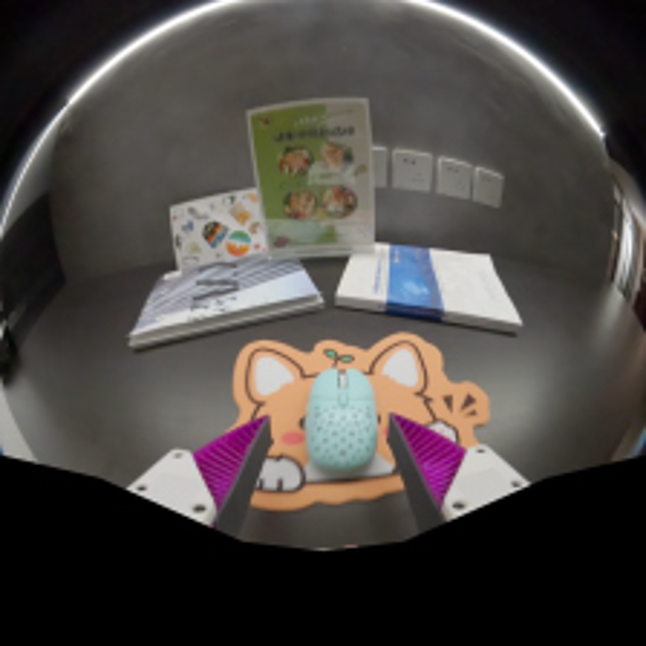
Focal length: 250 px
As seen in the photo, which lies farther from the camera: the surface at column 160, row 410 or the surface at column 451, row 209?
the surface at column 451, row 209
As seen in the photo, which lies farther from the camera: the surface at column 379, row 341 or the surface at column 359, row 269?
the surface at column 359, row 269
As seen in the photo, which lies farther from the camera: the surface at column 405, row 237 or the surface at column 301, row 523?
the surface at column 405, row 237
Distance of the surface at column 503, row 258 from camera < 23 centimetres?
no
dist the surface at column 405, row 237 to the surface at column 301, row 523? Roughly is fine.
about 56 centimetres
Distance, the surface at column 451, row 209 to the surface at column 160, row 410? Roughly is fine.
about 65 centimetres
